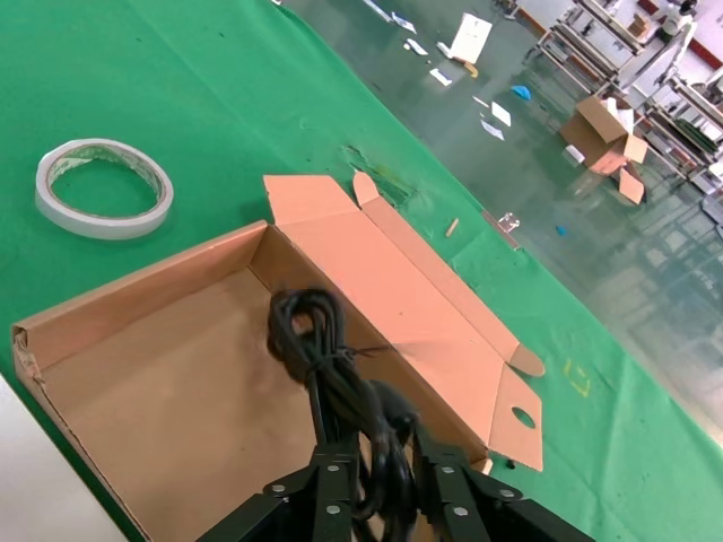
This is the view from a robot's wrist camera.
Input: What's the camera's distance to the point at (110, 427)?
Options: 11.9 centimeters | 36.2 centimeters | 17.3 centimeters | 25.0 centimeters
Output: 25.0 centimeters
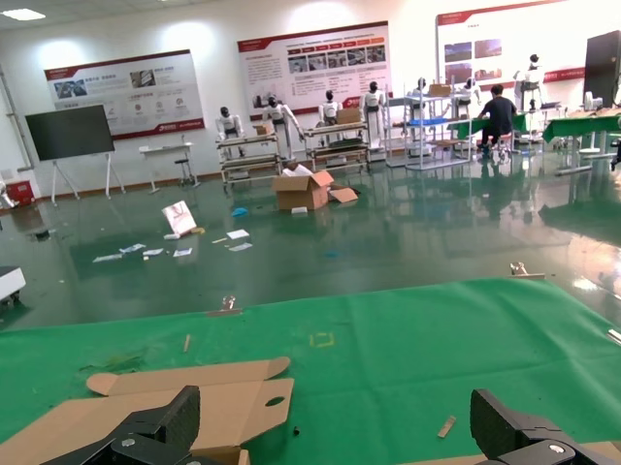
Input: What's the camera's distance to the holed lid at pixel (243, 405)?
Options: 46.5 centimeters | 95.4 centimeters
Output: 46.5 centimeters
